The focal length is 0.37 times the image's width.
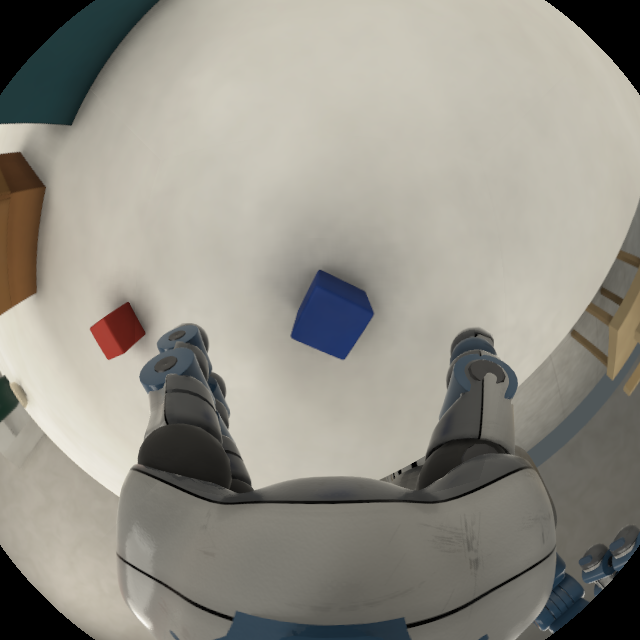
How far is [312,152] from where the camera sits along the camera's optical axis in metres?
0.118

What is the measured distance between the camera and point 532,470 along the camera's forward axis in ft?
0.088

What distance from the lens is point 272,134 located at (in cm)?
11.2

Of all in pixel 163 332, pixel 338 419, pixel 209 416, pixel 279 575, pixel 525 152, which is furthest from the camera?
pixel 338 419

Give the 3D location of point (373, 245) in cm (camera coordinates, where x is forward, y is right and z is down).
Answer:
(14.3, 3.4, -4.8)

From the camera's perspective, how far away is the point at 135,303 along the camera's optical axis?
0.550 feet

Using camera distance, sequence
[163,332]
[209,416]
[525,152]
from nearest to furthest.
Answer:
1. [209,416]
2. [525,152]
3. [163,332]

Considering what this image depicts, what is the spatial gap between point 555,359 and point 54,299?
231.6 centimetres

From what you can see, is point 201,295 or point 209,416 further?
point 201,295

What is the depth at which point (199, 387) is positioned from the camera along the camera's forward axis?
66 millimetres

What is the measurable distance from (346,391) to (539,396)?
215.4 cm

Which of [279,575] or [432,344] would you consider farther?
[432,344]

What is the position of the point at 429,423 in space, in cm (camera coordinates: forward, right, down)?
(21.9, 11.8, 11.2)

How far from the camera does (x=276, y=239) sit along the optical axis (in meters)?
0.143

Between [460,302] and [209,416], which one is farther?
[460,302]

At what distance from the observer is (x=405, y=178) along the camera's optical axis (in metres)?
0.122

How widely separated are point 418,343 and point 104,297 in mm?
296

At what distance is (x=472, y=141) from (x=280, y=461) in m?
0.372

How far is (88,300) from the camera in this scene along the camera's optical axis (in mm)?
168

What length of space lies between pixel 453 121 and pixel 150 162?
0.707 feet

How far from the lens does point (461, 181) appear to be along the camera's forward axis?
0.388 ft

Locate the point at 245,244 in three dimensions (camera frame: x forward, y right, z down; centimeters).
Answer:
(14.5, -4.9, -5.0)

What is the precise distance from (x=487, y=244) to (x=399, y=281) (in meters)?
0.076
